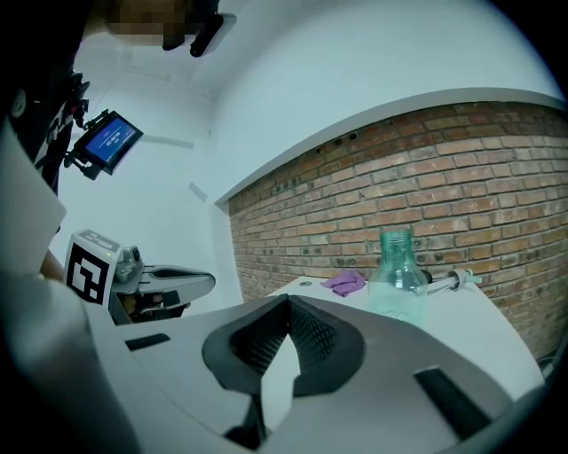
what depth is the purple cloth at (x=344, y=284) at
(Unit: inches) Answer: roughly 20.0in
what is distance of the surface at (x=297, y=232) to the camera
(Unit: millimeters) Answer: roughly 770mm
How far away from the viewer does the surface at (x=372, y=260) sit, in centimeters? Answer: roughly 51.7cm
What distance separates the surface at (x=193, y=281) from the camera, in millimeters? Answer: roughly 137mm
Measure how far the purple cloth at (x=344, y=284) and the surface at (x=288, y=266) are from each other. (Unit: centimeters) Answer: roughly 39.5cm
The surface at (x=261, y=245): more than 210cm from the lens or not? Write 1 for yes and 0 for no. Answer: 0
